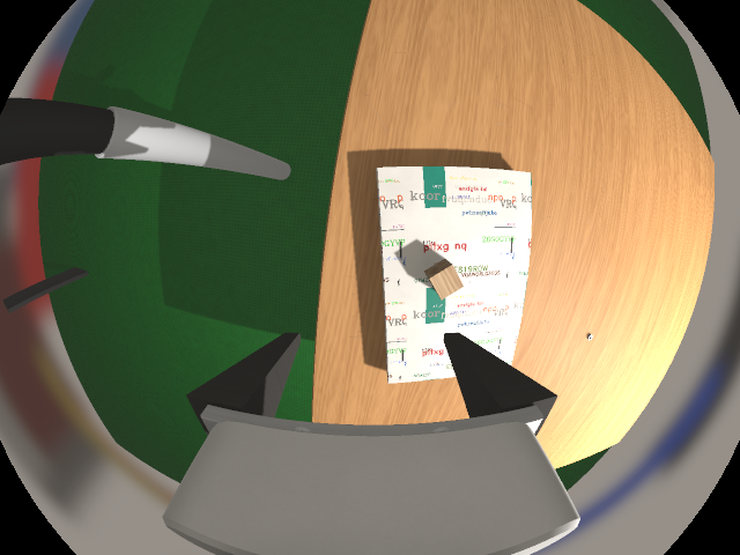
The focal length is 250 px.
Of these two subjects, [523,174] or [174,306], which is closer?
[523,174]

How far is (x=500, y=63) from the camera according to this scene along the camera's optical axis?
0.197m

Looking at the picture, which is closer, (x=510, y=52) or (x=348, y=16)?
(x=510, y=52)

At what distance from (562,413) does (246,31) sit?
82.46 inches

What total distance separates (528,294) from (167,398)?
8.989 feet

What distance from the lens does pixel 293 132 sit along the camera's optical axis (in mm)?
1044

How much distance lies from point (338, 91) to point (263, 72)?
452mm

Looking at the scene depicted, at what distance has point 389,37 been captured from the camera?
0.635 ft

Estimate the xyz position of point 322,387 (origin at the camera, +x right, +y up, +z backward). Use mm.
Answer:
(-68, -156, -327)

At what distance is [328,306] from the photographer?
0.289m

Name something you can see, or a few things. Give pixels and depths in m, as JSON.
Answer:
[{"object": "block", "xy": [444, 279], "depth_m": 0.225}, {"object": "book", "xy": [466, 236], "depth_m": 0.238}]

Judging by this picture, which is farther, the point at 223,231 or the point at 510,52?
the point at 223,231

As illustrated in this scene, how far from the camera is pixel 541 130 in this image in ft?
0.725

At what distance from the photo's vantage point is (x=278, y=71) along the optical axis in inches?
36.70

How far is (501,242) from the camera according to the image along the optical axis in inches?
9.42

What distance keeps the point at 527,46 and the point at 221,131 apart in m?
1.395

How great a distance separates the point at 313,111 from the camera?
101.3cm

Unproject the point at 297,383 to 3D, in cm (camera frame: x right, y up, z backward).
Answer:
(-46.4, -67.9, -147.2)
